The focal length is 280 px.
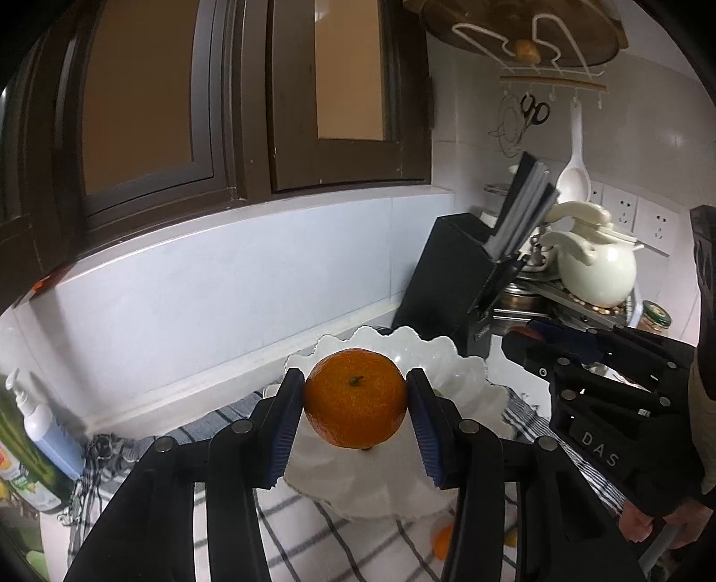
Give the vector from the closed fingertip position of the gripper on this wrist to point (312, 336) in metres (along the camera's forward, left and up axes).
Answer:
(0.304, 0.068, -0.016)

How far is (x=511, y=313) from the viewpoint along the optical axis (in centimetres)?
44.4

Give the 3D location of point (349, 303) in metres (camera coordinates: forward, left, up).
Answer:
(0.468, 0.010, 0.002)

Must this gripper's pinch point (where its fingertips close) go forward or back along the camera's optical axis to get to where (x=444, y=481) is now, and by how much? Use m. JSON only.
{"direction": "back", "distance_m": 0.072}

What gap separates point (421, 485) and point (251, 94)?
1.786 feet

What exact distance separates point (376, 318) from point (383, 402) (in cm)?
39.3

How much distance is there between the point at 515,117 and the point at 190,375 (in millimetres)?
732

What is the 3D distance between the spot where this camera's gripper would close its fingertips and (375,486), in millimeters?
206

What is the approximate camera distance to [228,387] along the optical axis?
0.358 m

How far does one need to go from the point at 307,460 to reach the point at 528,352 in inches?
10.01

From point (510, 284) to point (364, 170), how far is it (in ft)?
1.098

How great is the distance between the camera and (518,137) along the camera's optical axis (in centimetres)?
40.5

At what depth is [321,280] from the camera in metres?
0.412

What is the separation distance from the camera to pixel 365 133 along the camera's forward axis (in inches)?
17.33

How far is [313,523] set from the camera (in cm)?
22.0

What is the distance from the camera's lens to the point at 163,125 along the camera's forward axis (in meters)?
0.287

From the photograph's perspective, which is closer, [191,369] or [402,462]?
[402,462]

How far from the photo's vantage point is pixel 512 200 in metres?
0.250

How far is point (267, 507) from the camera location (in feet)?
0.763

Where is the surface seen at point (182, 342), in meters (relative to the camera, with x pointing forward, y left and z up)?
(0.310, 0.227, -0.050)

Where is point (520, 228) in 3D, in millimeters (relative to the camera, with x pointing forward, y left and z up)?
(290, -206, 95)

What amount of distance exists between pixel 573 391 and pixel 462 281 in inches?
10.81

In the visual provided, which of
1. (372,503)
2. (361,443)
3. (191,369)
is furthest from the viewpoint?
(191,369)

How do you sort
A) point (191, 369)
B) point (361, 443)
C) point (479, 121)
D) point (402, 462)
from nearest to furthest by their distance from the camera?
point (361, 443)
point (402, 462)
point (191, 369)
point (479, 121)

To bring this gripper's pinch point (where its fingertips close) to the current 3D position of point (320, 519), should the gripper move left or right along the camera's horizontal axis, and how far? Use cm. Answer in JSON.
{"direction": "left", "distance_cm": 3.7}

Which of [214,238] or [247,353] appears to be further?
[247,353]

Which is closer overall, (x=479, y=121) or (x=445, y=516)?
(x=445, y=516)
